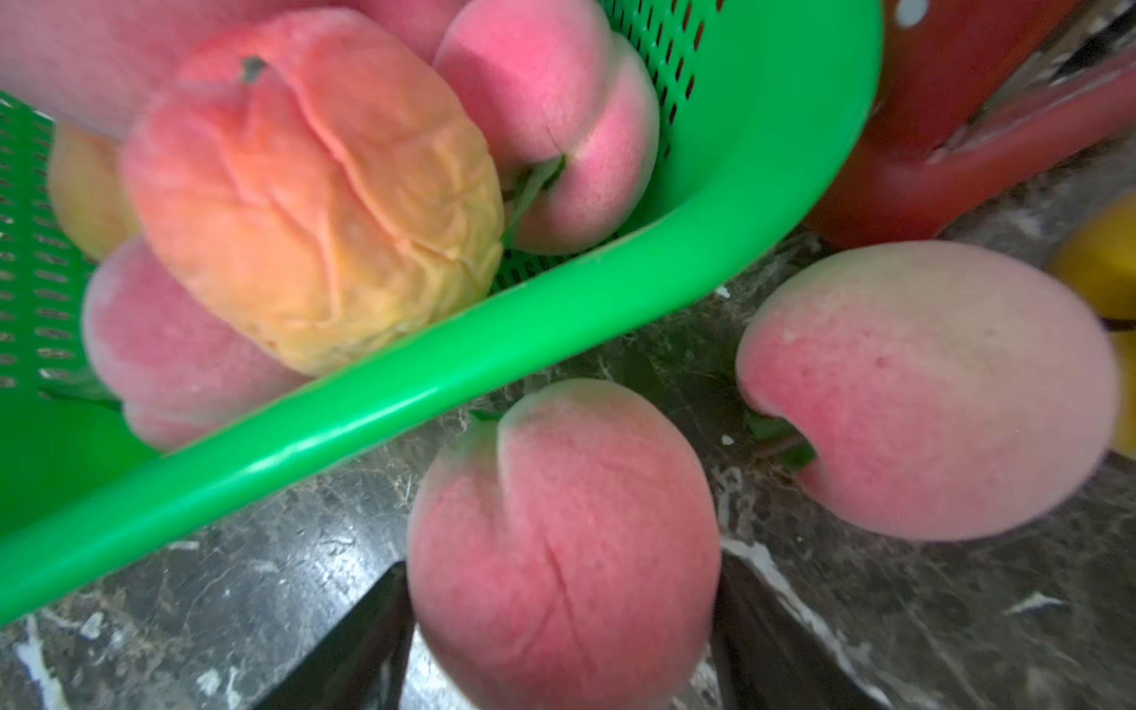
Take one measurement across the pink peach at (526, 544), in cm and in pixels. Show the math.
True size ≈ 6.2 cm
Endpoints: (407, 544), (719, 544)
Size in the image = 719 − 407 = 312 px
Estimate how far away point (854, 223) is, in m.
0.125
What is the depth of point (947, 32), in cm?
8.6
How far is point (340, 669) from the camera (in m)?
0.064
